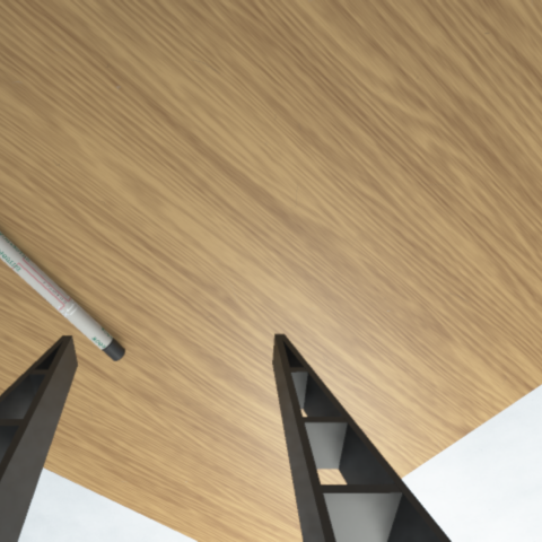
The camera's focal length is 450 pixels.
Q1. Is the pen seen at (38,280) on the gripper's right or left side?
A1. Left.

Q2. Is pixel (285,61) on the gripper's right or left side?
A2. Right.

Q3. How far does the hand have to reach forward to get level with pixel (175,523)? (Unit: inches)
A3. 3.0 in.

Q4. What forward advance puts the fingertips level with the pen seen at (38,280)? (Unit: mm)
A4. 71 mm.

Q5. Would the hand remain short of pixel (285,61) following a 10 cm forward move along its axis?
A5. No.

